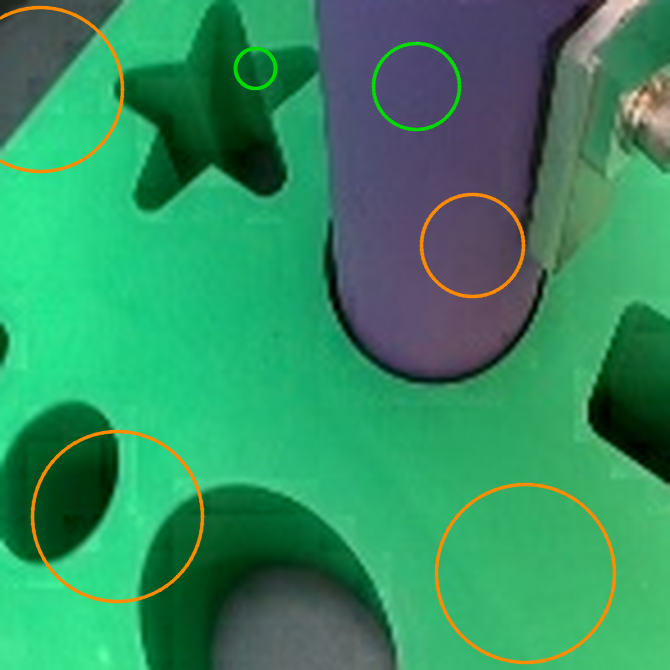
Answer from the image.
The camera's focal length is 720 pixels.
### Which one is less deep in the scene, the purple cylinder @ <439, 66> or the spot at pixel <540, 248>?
Looks like the purple cylinder @ <439, 66>.

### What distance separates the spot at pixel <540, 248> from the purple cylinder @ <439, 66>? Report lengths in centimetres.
It's about 4 cm.

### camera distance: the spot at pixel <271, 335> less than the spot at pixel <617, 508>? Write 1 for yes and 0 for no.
0

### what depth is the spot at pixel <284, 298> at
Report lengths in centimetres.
Depth: 17 cm.

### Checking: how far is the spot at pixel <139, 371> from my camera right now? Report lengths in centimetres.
17 cm from the camera.

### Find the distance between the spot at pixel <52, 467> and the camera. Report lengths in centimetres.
It's 18 cm away.

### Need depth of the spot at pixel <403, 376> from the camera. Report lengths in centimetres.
That's 16 cm.

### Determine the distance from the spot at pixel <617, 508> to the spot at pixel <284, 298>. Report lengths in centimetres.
Roughly 8 cm.

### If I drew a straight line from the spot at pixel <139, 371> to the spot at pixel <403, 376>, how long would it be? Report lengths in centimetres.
Close to 6 cm.

